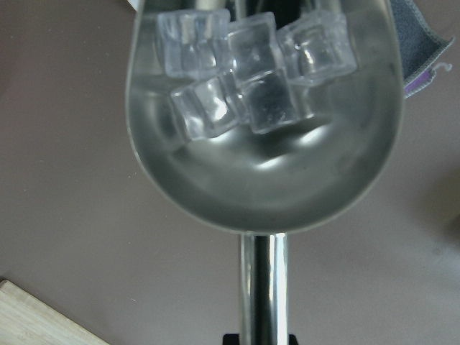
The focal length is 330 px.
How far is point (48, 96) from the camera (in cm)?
30.9
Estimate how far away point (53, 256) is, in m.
0.40
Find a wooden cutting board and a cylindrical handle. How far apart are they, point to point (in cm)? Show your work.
Wooden cutting board: at (29, 323), depth ≈ 42.4 cm
Cylindrical handle: at (264, 253), depth ≈ 14.4 cm
Gap in the image plane ≈ 31.6 cm
Depth gap = 42.4 - 14.4 = 28.0 cm
Straight-line distance = sqrt(gap in the image plane^2 + depth gap^2) = sqrt(31.6^2 + 28.0^2) = 42.2 cm
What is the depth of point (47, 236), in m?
0.38
